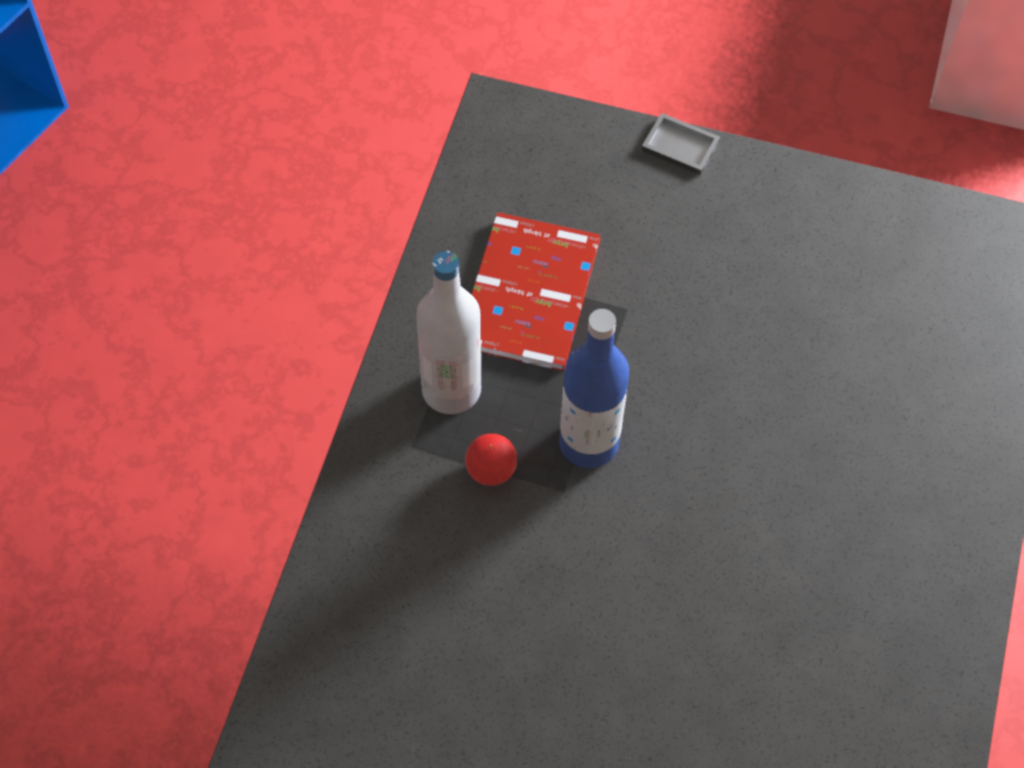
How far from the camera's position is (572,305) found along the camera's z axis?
7.404ft

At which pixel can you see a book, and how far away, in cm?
(533, 289), 226.8 cm

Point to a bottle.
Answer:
[594, 396]

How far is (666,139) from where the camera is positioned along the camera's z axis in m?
2.405

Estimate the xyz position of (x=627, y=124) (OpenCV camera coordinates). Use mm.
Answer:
(163, -367, 2420)

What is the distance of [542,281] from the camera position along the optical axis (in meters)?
2.274

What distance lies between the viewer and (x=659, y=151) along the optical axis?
2.382m

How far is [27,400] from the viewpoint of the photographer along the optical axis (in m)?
2.899

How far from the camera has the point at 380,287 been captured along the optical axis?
3.013 m

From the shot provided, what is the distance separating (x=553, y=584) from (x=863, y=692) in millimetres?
389

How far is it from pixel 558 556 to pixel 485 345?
0.303 meters

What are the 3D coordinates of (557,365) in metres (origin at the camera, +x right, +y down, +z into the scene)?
(0.059, -0.024, 2.222)

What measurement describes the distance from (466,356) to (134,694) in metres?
0.937

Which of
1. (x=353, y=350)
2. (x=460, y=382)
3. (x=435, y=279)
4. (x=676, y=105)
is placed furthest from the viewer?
(x=676, y=105)

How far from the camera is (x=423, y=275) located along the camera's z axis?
2.297m

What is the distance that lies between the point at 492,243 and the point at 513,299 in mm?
92

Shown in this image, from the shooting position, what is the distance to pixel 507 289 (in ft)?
7.439

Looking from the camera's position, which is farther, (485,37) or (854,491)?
(485,37)

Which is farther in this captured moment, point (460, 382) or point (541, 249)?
point (541, 249)
